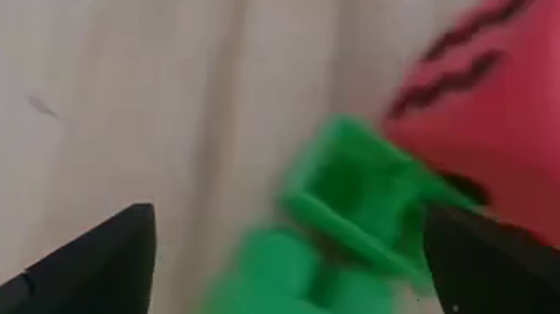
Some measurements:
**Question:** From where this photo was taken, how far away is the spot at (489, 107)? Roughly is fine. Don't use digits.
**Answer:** Fifteen centimetres

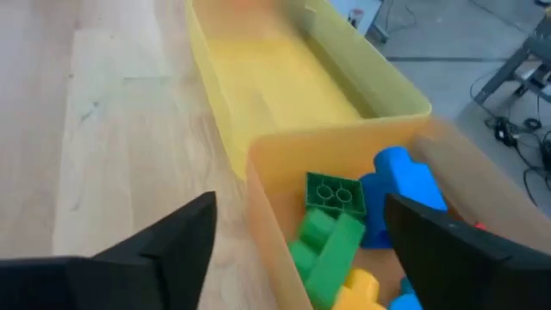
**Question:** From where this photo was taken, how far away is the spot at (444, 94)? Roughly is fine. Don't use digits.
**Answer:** Two hundred twenty centimetres

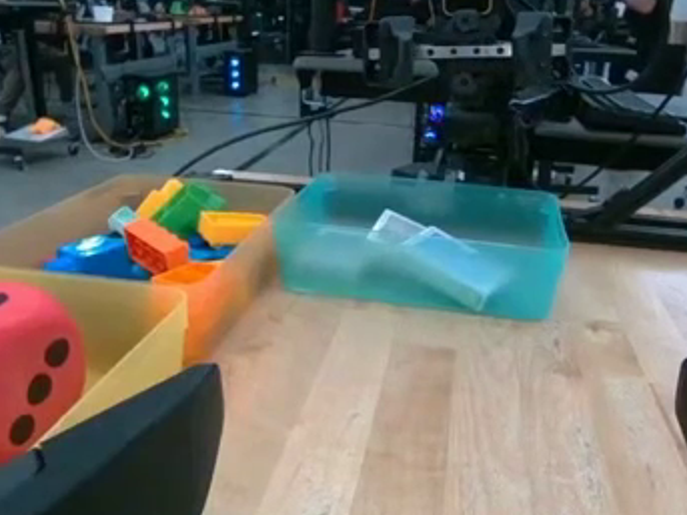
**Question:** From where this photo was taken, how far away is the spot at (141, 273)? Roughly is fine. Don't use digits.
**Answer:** Fifty-one centimetres

